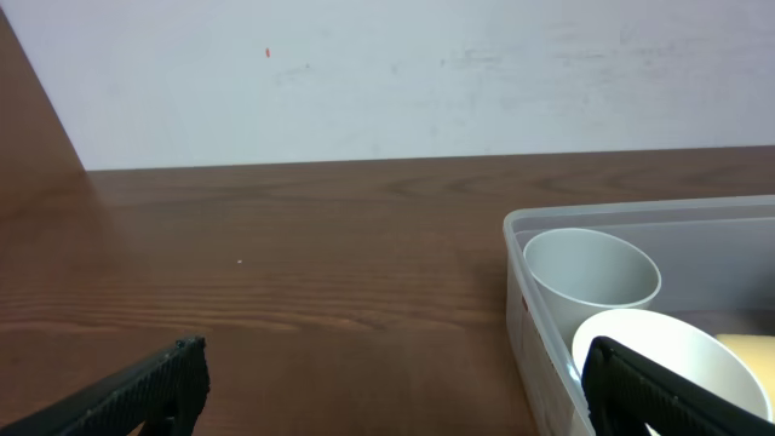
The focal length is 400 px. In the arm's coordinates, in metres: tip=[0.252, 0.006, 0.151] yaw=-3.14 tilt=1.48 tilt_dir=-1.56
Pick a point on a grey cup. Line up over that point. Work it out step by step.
Grey cup: at (590, 273)
Going straight down, the gripper lands: below the picture
Offset right in the picture ≈ 0.134 m
Offset up in the picture ≈ 0.155 m
Picture right, in the arm's axes = (cos(yaw), sin(yaw)) = (cos(-3.14), sin(-3.14)) = (-1.000, -0.002)
Picture up, in the arm's axes = (-sin(yaw), cos(yaw)) = (0.002, -1.000)
Move = offset right × picture right + offset up × picture up = 0.134 × (-1.000, -0.002) + 0.155 × (0.002, -1.000) = (-0.134, -0.155) m
Goal = tip + move = (0.252, 0.006) + (-0.134, -0.155) = (0.118, -0.149) m
Distance to move = √((-0.134)² + (-0.155)²) = 0.205 m
Already lined up (within 0.02 m)? 0.205 ≥ 0.02, so no
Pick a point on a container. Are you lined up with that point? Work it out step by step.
Container: at (523, 303)
Going straight down, the gripper lands: below the picture
Offset right in the picture ≈ 0.068 m
Offset up in the picture ≈ 0.098 m
Picture right, in the arm's axes = (cos(yaw), sin(yaw)) = (cos(-3.14), sin(-3.14)) = (-1.000, -0.002)
Picture up, in the arm's axes = (-sin(yaw), cos(yaw)) = (0.002, -1.000)
Move = offset right × picture right + offset up × picture up = 0.068 × (-1.000, -0.002) + 0.098 × (0.002, -1.000) = (-0.068, -0.098) m
Goal = tip + move = (0.252, 0.006) + (-0.068, -0.098) = (0.184, -0.092) m
Distance to move = √((-0.068)² + (-0.098)²) = 0.119 m
Lined up (within 0.02 m)? 0.119 ≥ 0.02, so no
